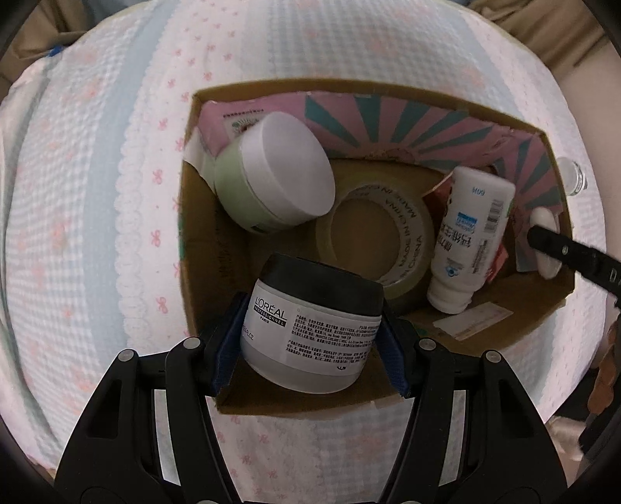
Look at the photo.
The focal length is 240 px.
Prompt: Depth reading at the surface at <254, 133>? Answer in centimetres. Roughly is fine. Return JSON.
Response: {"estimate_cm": 11}

Prompt: Is it the case that the surface at <371, 197> lies farther from the camera than the surface at <290, 375>? Return JSON.
Response: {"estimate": true}

Prompt: How much distance separates the camera from the surface at <398, 187>? Answer in centimetres. Roughly is fine. Return JSON.
Response: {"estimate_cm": 18}

